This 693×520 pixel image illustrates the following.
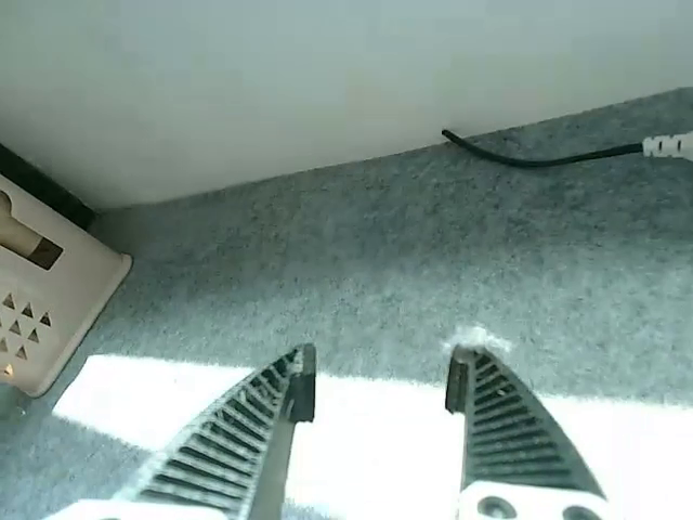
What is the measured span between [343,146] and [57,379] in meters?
0.334

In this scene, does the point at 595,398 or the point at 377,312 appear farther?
the point at 377,312

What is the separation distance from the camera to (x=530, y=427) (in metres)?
0.094

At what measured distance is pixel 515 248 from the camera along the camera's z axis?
10.13 inches

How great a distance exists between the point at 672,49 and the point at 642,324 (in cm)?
13.6

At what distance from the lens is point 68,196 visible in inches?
22.93

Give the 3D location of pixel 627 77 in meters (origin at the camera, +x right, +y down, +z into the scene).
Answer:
(0.139, -0.095, 0.253)

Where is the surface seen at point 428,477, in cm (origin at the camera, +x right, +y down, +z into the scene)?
(3.0, 9.4, 21.3)

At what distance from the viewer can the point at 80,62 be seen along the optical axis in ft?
1.198

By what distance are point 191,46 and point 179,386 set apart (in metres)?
0.229

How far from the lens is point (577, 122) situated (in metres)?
0.284

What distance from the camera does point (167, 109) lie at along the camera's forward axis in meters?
0.387

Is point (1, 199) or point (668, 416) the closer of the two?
point (668, 416)

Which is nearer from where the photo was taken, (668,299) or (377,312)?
(668,299)

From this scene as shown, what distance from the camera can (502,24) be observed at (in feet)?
0.805

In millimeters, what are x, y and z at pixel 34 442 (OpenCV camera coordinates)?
(-269, 151, 404)

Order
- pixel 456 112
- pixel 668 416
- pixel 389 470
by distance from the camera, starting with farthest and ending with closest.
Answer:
pixel 456 112
pixel 389 470
pixel 668 416

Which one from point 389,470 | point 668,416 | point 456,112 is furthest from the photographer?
point 456,112

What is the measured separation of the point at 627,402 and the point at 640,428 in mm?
10

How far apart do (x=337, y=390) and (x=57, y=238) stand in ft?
0.969

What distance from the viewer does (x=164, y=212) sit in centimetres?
53.4

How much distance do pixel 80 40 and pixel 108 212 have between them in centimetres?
32.3

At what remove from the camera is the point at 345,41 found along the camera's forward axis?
28.2 cm
